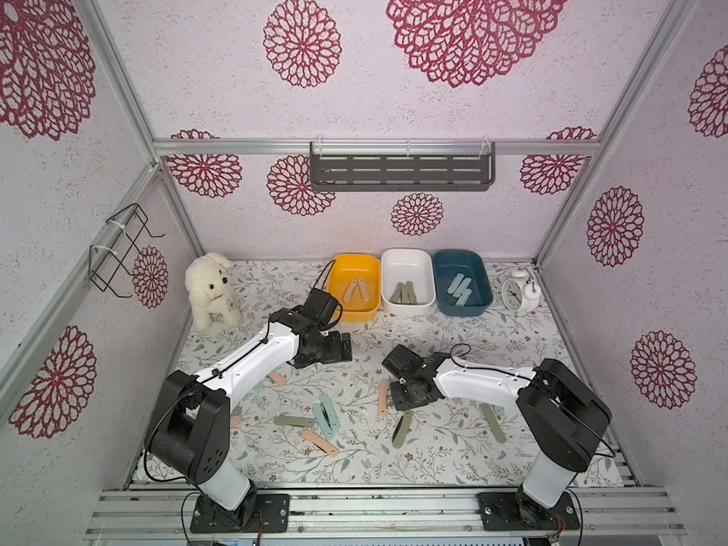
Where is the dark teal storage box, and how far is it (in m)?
(448, 264), 1.191 m
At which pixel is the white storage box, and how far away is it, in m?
(401, 265), 1.217 m
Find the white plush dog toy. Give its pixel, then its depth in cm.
(209, 291), 93.0 cm
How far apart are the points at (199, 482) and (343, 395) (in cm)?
50.0
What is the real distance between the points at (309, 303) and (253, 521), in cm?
47.0
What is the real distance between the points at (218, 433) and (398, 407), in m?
0.457
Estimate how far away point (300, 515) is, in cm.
76.4
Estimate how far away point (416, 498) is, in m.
0.787
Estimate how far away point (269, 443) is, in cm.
85.4
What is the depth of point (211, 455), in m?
0.460
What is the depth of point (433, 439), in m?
0.860
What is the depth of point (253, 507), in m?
0.684
